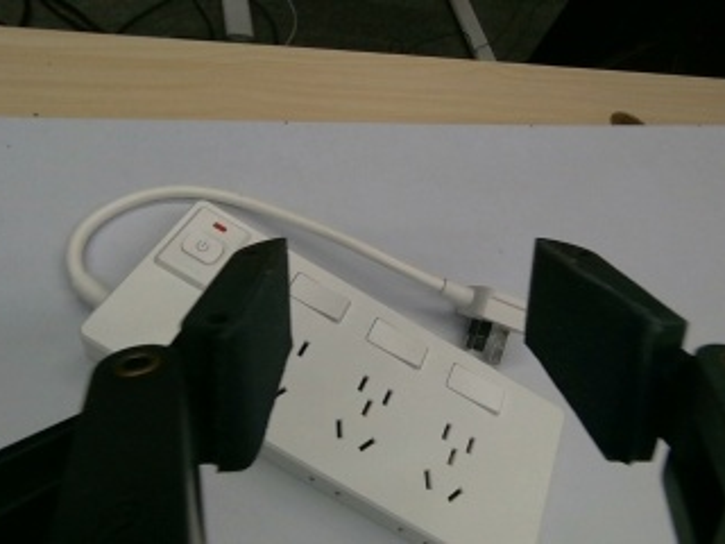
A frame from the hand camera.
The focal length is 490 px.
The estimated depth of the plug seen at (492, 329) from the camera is 0.26 m.
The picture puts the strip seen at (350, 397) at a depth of 0.22 m.
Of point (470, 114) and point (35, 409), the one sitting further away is point (470, 114).
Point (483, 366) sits 0.24 m from the camera.
